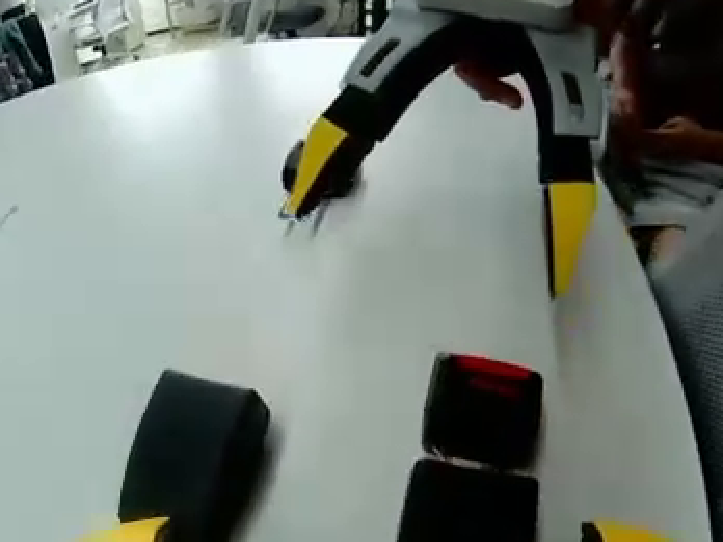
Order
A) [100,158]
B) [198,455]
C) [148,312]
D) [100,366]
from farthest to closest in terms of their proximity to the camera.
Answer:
[100,158] → [148,312] → [100,366] → [198,455]

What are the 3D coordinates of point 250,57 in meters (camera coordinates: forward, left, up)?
(0.589, 0.166, 0.323)

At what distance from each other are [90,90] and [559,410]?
784mm

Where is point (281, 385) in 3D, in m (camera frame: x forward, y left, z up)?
(0.210, 0.040, -0.056)

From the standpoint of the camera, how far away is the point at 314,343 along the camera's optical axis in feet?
0.75

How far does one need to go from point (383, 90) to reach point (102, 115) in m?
0.48

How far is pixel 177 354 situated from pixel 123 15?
13.357 feet

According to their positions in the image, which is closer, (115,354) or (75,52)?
(115,354)

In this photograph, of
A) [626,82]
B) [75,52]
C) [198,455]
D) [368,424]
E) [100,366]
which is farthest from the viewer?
[75,52]

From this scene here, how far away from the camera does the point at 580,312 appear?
0.24m

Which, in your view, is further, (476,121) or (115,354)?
(476,121)

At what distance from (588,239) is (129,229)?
1.117ft

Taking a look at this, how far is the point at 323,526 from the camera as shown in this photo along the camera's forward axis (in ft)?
0.53

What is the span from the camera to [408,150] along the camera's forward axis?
0.36 metres

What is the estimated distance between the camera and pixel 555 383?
0.20 meters

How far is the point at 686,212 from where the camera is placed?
676 millimetres

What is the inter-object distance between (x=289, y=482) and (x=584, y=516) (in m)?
0.14

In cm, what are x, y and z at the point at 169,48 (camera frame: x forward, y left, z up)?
(316.1, 163.5, 193.1)

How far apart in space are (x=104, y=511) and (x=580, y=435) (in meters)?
0.23

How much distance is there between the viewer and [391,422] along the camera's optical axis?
0.640 feet

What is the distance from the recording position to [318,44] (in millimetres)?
612

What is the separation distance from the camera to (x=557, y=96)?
174 mm

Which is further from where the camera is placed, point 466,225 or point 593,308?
point 466,225
